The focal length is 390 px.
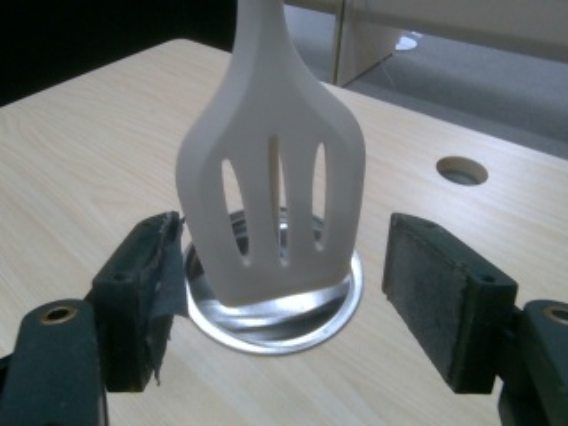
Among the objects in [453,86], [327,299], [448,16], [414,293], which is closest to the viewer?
[414,293]

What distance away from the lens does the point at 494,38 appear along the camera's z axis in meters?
1.423

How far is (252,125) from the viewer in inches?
5.38

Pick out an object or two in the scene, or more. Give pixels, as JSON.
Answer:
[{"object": "white slotted spatula", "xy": [272, 201]}]

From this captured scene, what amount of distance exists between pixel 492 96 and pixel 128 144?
185.6 cm

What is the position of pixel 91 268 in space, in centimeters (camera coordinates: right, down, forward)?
(-16.4, 4.8, 31.3)

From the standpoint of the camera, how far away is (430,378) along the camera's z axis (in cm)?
25.6

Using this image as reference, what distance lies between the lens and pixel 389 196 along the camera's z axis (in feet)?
1.263

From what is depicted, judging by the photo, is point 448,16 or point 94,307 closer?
point 94,307

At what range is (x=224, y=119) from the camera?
0.133 metres

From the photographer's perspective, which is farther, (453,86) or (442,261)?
(453,86)

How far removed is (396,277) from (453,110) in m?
1.854

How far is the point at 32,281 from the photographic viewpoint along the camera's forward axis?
0.302 meters

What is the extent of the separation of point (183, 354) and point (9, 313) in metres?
0.147

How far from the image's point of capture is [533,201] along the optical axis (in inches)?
15.09

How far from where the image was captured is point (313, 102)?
5.62 inches

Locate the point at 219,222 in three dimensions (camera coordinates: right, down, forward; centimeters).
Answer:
(-2.5, 0.4, 14.8)

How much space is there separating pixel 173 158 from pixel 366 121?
0.238 m
